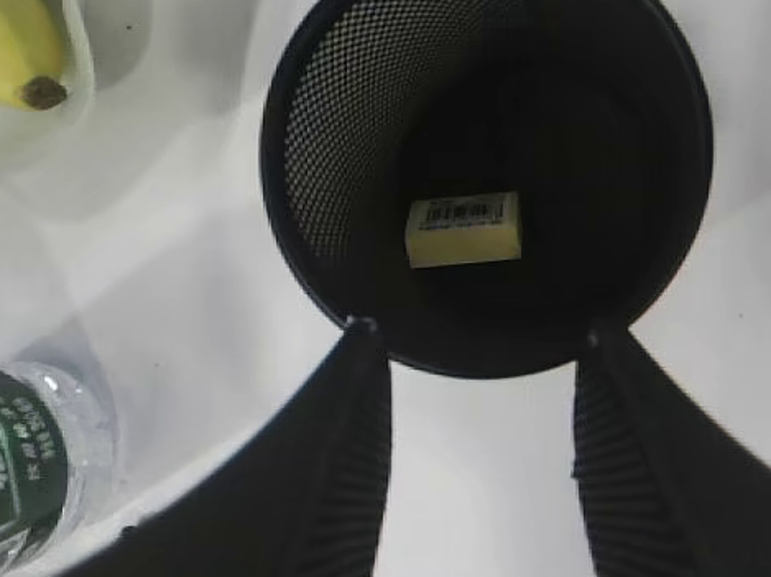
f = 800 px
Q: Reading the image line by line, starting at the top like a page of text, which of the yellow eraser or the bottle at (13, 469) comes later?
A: the bottle
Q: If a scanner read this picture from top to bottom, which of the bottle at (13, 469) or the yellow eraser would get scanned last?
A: the bottle
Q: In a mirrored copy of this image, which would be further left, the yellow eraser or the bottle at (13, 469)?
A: the yellow eraser
